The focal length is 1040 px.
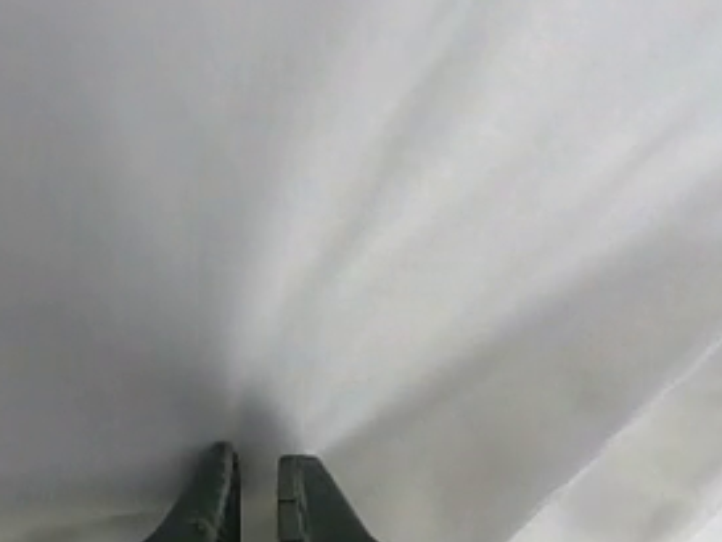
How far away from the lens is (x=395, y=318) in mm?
147

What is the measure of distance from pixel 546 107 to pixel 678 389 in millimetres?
78

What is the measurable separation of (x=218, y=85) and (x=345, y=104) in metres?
0.02

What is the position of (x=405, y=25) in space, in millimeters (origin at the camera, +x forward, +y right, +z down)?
(128, 5, -29)

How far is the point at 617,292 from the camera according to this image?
17.2 centimetres

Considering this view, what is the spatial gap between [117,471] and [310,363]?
0.03 metres

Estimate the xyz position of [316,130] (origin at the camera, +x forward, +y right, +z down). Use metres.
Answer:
(0.127, -0.006, -0.017)

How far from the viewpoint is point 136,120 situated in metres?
0.12

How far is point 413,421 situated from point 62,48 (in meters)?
0.08

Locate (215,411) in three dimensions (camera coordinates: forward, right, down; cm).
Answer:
(14.0, -2.0, 1.9)

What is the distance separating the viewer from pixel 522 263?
0.511 ft

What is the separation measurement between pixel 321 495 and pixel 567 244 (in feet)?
0.19

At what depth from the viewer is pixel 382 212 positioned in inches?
5.41

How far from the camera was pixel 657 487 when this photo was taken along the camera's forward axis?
0.666ft

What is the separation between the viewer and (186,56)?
11.6cm

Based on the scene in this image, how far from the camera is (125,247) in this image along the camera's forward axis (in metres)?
0.12

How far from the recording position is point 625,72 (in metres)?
0.15

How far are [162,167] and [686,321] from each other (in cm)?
10.1
